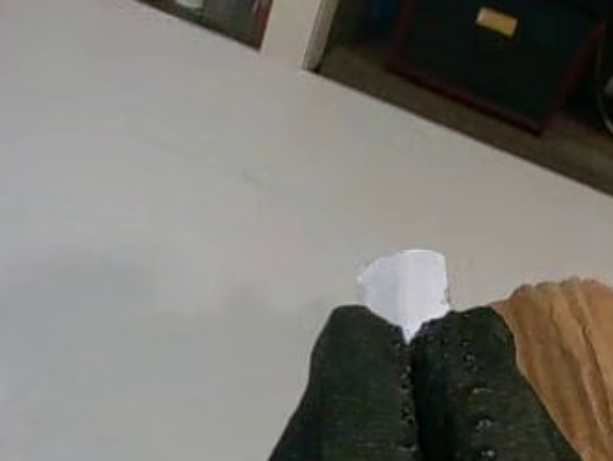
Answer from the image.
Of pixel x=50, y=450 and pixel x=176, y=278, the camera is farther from pixel x=176, y=278.
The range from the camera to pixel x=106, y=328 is 0.257 metres.
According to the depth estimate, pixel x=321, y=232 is 0.360 metres from the camera.
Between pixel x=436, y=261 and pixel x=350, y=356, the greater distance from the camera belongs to pixel x=436, y=261.
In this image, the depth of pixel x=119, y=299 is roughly 0.272 metres.
